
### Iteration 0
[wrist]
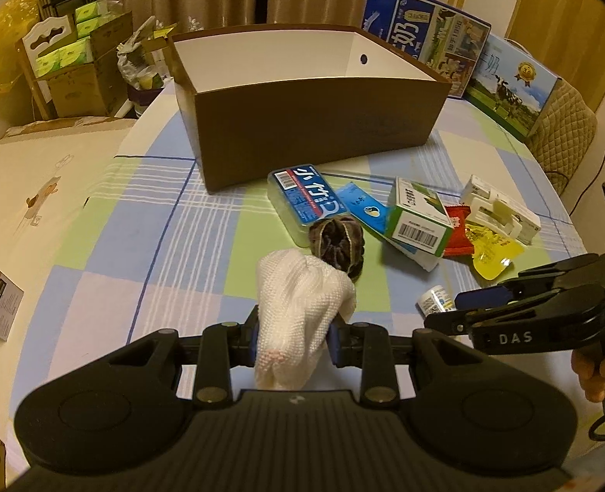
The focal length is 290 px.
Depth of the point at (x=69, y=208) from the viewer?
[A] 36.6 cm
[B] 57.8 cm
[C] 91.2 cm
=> B
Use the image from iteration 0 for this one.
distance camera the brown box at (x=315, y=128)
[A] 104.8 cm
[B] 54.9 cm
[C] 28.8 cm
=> C
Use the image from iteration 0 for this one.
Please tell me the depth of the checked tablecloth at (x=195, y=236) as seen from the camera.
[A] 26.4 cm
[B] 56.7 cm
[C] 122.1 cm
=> A

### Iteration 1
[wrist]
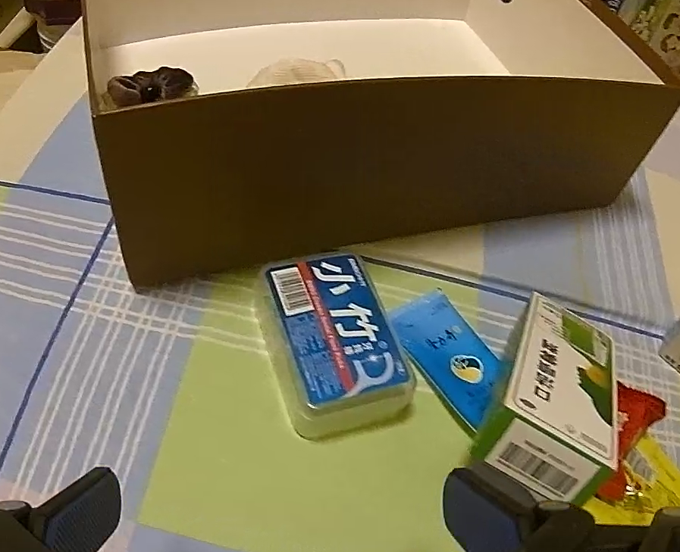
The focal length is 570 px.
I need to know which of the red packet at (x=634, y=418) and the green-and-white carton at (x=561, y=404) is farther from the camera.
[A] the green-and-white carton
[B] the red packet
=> B

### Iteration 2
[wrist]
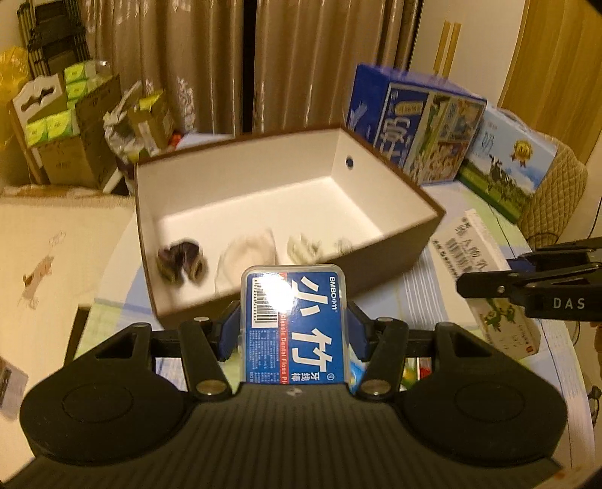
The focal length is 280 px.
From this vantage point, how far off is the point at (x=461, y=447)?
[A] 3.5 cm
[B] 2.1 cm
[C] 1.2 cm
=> A
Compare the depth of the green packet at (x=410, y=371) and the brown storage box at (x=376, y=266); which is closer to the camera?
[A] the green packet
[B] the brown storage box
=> A

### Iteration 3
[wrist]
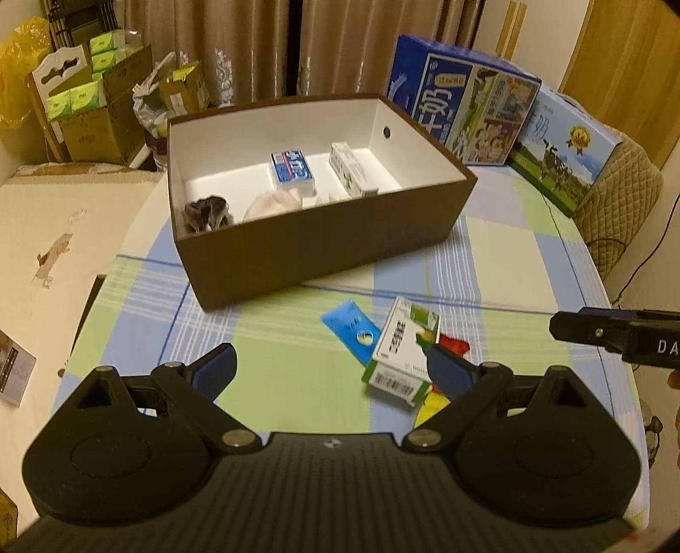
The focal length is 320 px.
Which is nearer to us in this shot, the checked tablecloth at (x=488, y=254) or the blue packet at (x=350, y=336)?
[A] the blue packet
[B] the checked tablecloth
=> A
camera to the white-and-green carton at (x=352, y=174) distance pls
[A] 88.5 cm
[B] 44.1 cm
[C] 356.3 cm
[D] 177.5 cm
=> B
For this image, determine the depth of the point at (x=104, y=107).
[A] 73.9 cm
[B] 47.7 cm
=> A
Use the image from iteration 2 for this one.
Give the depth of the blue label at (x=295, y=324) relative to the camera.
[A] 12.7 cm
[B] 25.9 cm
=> A

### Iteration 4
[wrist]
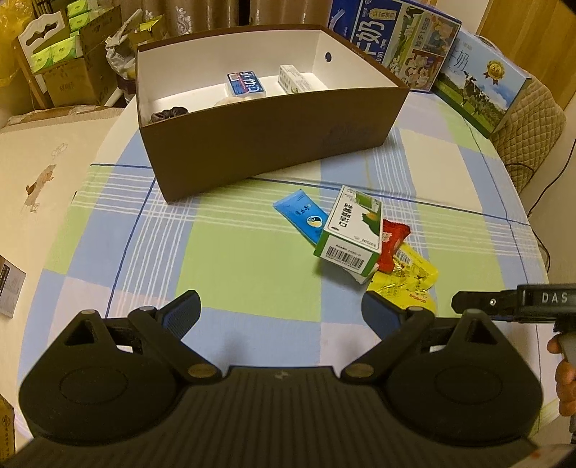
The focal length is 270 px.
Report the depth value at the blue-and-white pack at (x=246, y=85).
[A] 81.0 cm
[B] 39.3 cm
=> B
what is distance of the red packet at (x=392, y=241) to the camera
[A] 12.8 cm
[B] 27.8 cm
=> B
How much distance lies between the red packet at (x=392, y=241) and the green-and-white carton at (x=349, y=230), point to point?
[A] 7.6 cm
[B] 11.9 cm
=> A
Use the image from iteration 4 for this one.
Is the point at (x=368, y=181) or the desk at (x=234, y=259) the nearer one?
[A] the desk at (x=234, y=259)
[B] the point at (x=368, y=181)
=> A
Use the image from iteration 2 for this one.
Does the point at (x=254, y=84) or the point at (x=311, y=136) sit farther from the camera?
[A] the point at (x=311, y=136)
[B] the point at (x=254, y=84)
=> B
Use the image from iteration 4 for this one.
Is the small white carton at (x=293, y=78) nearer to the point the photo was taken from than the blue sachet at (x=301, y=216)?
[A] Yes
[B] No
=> B
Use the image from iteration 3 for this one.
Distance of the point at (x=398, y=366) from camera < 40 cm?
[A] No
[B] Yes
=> B
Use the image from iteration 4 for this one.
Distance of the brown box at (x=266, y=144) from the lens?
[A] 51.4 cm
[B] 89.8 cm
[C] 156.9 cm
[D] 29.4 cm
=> D
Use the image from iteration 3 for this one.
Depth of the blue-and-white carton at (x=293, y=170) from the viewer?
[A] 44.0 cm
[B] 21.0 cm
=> A
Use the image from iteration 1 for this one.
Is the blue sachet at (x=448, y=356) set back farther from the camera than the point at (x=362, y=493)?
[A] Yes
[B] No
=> A
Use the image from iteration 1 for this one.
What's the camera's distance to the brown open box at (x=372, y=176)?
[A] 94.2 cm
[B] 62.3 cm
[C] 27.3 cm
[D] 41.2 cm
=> C
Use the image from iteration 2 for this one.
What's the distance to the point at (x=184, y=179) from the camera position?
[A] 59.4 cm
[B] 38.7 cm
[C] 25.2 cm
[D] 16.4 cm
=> B
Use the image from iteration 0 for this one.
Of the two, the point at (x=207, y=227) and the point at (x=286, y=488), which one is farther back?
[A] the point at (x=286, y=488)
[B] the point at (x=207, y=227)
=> B
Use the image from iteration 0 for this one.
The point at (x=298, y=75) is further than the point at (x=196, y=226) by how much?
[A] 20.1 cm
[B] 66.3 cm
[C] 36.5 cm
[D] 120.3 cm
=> A
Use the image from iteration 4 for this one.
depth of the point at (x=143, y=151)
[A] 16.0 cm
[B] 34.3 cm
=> B
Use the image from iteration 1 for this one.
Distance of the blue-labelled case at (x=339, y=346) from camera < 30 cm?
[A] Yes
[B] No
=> A
